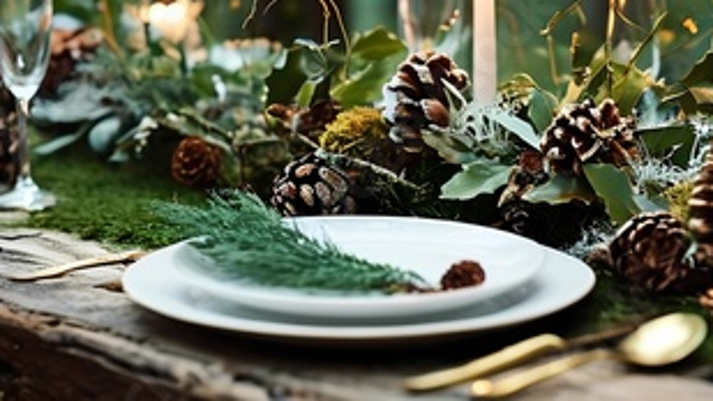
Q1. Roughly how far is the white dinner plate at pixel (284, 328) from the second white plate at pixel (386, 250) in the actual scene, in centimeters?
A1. 16.9 cm

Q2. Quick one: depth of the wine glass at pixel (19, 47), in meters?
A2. 1.502 m

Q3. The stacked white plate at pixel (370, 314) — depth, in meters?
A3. 1.097 m

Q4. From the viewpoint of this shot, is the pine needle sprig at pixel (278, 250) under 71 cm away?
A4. No

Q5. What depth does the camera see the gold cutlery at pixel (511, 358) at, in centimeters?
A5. 106.1 cm

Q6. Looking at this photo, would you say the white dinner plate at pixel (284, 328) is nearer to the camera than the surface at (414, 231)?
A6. Yes

